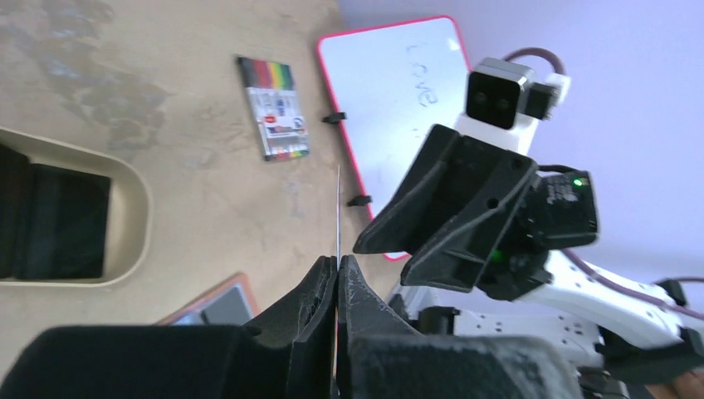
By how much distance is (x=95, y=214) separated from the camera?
0.293 m

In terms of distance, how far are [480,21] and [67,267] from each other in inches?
28.66

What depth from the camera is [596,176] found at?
2.221ft

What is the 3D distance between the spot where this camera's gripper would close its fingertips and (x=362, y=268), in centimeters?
51.1

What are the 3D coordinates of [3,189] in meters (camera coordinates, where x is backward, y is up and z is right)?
(-0.247, 0.010, -0.247)

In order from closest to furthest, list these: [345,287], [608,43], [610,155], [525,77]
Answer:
1. [345,287]
2. [525,77]
3. [608,43]
4. [610,155]

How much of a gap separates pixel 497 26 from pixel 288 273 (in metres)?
0.587

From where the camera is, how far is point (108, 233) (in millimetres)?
305

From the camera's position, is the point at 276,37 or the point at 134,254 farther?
the point at 276,37

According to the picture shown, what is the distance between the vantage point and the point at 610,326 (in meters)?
0.402

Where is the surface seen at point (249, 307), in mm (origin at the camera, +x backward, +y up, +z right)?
(-420, -123, -127)

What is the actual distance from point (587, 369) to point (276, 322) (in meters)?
0.541

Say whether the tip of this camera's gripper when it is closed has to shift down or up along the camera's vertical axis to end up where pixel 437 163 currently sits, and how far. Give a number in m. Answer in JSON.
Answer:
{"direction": "up", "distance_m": 0.053}

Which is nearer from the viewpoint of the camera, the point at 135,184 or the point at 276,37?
the point at 135,184

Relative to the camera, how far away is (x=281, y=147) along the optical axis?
50.1cm

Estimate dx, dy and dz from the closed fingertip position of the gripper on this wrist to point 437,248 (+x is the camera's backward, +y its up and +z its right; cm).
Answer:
(-6.6, -0.3, 5.6)

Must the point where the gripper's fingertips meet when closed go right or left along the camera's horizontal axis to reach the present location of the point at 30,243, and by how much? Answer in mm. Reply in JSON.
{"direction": "left", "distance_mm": 228}

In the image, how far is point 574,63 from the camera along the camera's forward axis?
0.632 metres

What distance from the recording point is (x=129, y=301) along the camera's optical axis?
0.313 metres

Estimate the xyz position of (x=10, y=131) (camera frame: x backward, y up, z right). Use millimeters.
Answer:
(-240, 48, -235)

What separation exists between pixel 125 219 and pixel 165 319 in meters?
0.100

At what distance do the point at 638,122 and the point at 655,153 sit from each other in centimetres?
6.3

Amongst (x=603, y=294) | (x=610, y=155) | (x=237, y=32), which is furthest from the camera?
(x=610, y=155)

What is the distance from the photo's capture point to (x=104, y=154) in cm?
29.6

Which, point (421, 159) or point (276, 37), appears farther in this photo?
point (276, 37)

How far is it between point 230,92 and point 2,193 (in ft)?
0.854

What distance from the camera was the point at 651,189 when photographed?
25.41 inches
